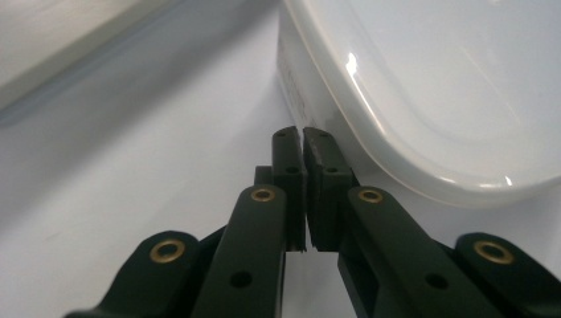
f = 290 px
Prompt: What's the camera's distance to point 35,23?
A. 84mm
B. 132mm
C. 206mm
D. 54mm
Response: B.

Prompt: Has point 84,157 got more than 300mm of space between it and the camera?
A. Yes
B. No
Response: B.

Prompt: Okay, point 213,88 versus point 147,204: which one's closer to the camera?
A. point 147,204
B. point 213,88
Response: A.

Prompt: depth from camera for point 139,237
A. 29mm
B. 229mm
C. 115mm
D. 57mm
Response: C.

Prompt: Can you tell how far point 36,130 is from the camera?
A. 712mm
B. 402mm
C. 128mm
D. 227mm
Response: C.

